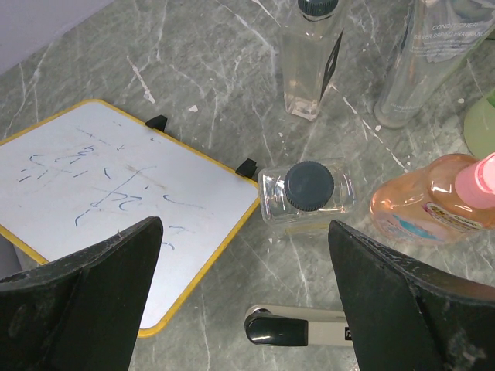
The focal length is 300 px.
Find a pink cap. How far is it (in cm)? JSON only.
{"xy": [475, 182], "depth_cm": 18.4}
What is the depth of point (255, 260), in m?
0.383
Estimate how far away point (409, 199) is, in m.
0.250
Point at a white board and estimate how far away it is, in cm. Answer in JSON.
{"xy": [91, 171], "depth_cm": 35.0}
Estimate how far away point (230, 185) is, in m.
0.368
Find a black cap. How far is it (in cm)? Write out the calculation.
Position in the image: (308, 185)
Edge pixels: (309, 161), (309, 211)
Size in the image = 211 − 161 = 50 px
Real size ≈ 3.5 cm
Depth = focal length × real size ÷ size in the image = 300 × 3.5 ÷ 50 = 21.0 cm
